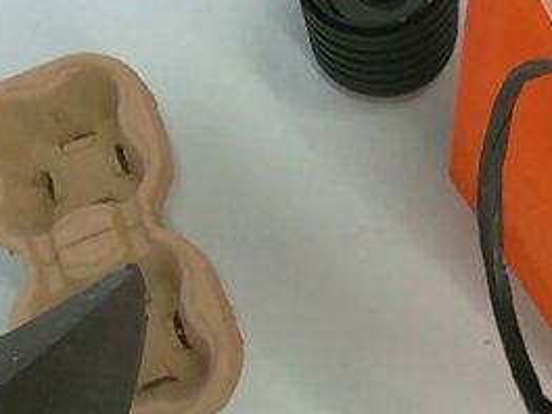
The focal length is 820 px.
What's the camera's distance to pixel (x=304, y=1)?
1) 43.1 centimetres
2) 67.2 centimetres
1)
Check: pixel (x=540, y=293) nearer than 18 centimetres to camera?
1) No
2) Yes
1)
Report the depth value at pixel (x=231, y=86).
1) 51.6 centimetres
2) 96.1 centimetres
1)
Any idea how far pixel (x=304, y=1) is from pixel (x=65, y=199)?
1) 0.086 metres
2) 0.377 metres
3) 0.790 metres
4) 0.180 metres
4)
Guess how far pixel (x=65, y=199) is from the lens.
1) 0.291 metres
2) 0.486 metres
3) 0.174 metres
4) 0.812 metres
2)
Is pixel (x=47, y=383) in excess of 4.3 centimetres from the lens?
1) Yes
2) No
1)
